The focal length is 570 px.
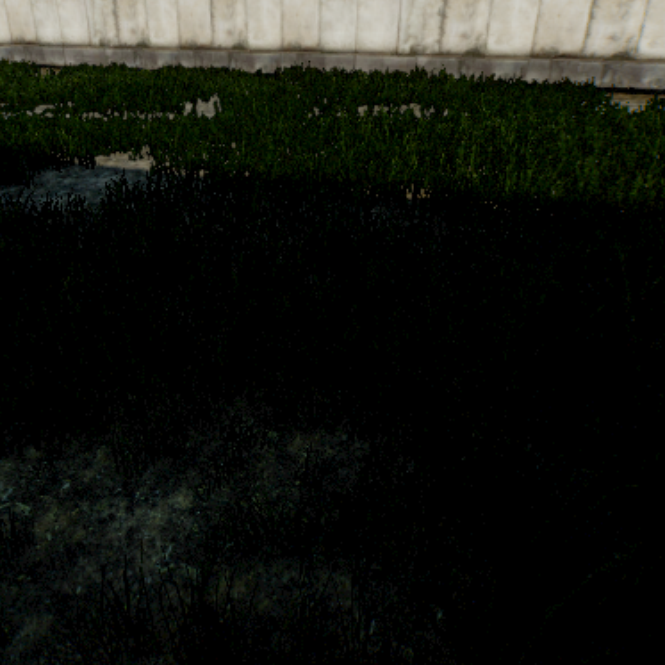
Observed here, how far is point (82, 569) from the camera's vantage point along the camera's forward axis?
2.69 m

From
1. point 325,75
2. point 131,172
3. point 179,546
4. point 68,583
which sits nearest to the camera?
point 68,583

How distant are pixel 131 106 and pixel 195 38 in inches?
292

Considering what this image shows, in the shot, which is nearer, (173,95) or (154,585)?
(154,585)

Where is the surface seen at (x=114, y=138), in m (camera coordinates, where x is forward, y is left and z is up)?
(9.34, 3.80, 3.39)

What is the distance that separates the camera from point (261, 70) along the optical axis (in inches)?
679

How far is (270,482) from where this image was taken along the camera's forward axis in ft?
10.6

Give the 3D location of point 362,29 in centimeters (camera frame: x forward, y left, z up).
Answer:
(1635, -87, 903)

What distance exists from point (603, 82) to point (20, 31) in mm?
19766

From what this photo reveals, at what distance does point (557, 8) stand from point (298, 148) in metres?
10.4

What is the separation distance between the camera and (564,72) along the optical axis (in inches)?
615

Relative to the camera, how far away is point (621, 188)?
6601 mm

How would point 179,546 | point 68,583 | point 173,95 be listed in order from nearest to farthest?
point 68,583, point 179,546, point 173,95

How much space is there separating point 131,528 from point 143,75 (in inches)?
655

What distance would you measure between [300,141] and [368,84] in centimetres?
598

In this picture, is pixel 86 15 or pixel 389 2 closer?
pixel 389 2

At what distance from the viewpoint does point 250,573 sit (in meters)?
2.75

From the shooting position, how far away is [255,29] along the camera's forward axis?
56.2 ft

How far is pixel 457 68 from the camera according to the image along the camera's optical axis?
53.3ft

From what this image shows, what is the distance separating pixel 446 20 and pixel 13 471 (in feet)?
54.3

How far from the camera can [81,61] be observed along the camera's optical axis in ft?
63.1

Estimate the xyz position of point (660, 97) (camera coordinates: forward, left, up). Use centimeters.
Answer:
(1516, -839, 613)

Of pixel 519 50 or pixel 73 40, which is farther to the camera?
pixel 73 40
